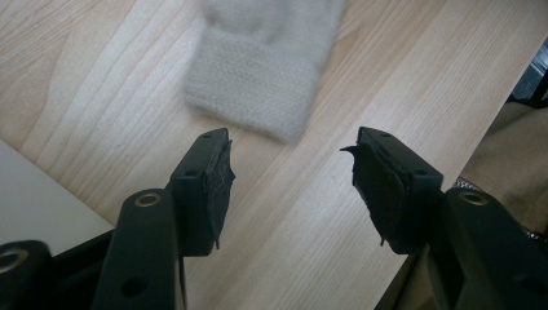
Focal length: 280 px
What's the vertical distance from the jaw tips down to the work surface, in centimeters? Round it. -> 7 cm
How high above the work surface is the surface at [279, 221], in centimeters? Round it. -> 0 cm
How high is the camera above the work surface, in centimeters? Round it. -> 18 cm
